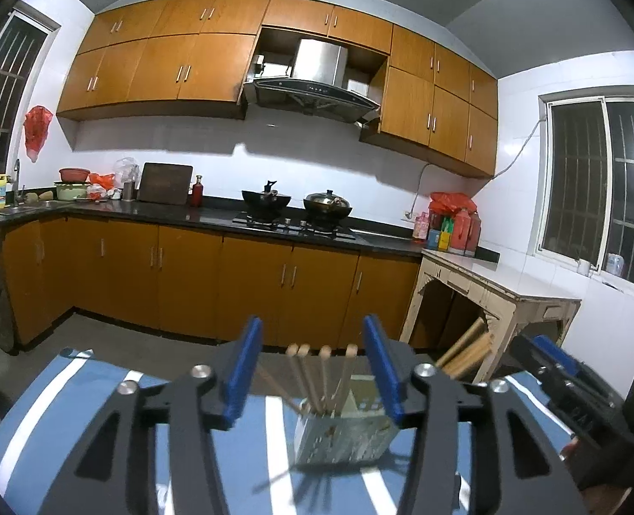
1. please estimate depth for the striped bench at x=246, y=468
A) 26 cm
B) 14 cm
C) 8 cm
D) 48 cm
A)
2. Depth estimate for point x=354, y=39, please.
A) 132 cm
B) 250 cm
A)
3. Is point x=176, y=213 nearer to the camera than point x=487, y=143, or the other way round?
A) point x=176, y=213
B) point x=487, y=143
A)
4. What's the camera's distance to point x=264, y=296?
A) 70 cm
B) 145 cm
B)
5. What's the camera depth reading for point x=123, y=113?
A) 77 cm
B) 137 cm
B)
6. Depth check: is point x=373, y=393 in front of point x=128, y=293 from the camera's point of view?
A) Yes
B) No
A)
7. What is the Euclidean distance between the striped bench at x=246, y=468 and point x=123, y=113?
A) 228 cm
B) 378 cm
A)
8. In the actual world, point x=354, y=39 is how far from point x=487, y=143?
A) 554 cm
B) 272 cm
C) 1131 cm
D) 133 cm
D)
